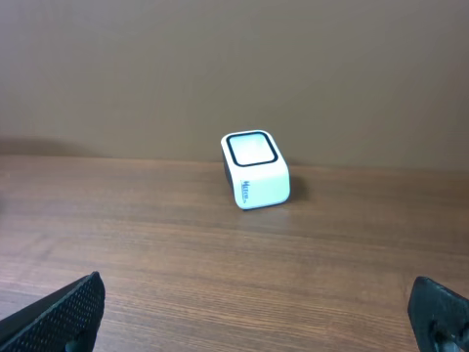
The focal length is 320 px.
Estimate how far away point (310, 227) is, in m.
0.446
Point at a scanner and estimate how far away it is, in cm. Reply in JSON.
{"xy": [255, 168], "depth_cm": 48.4}
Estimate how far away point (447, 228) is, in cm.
42.5
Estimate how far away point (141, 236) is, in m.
0.446
